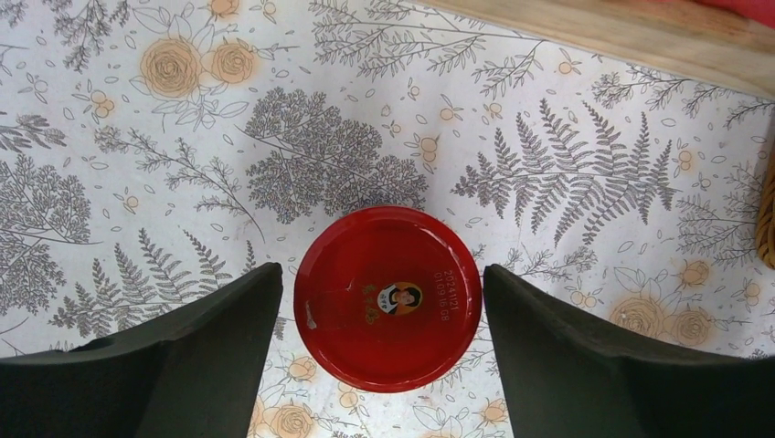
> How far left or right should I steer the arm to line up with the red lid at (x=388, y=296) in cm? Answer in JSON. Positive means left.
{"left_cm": -0.3}
